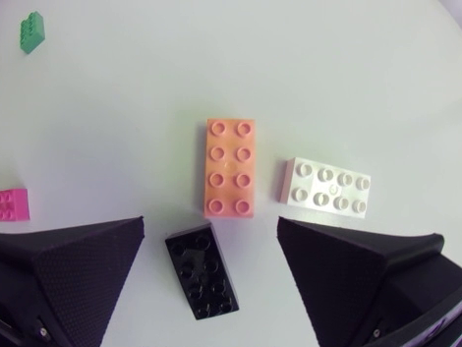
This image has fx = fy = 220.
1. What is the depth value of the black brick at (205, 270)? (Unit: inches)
5.1 in
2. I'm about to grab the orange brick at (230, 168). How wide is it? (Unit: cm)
3.1 cm
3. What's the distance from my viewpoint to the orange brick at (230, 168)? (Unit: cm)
13.8 cm
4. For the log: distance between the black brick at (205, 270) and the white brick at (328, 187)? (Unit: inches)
3.8 in
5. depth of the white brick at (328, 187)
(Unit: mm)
133 mm
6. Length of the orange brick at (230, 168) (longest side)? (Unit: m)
0.062 m
